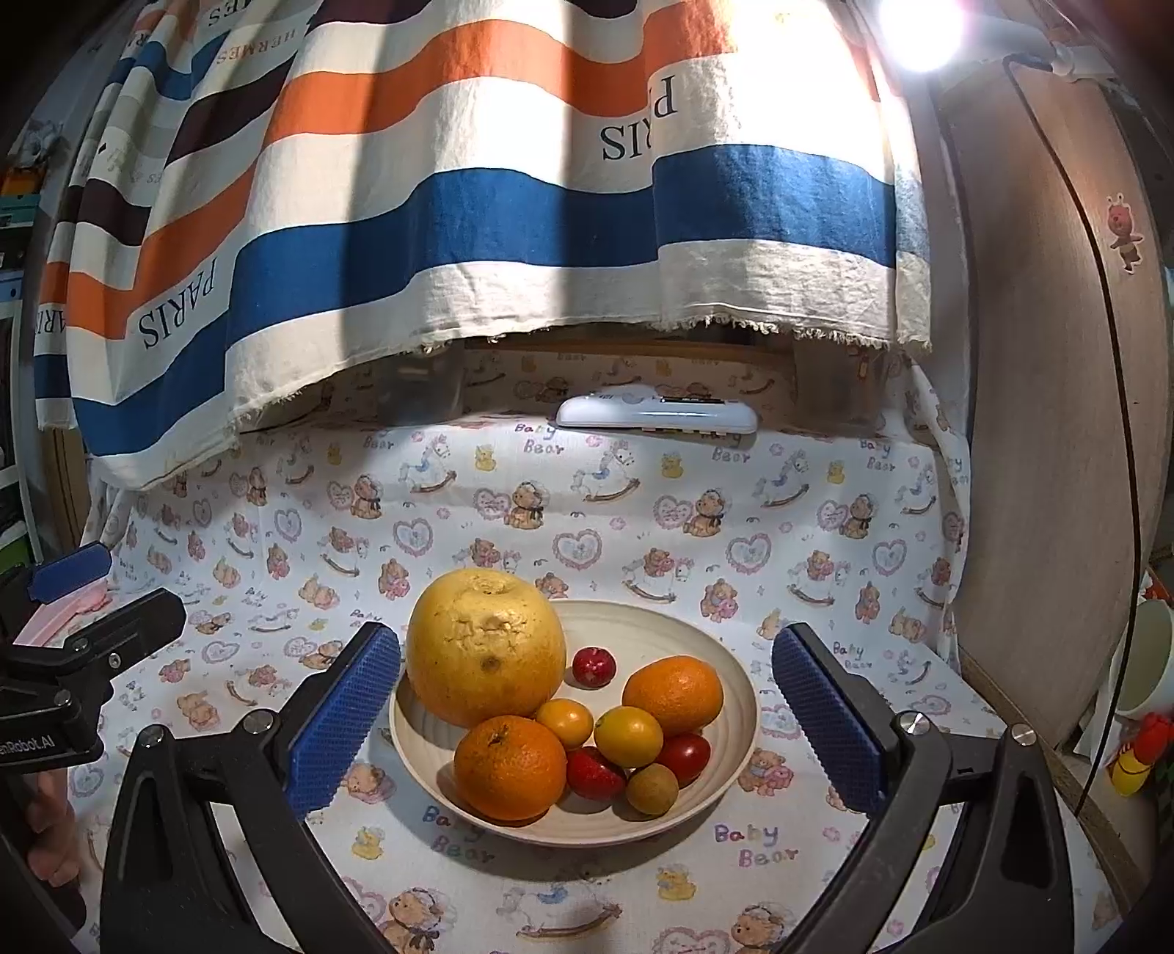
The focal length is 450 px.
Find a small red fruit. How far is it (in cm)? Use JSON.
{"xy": [593, 776], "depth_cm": 16.6}
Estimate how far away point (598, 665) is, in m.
0.25
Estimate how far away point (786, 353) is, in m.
0.41
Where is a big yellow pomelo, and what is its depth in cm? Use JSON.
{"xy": [486, 647], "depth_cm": 19.4}
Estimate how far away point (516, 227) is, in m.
0.25
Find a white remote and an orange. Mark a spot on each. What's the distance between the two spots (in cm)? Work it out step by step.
White remote: pixel (629, 405), depth ≈ 30.5 cm
Orange: pixel (507, 763), depth ≈ 15.5 cm
Difference across the image ≈ 18.0 cm
Depth difference = 30.5 − 15.5 = 15.0 cm
Total distance = √(difference across the image² + depth difference²) = √(18.0² + 15.0²) = 23.4 cm
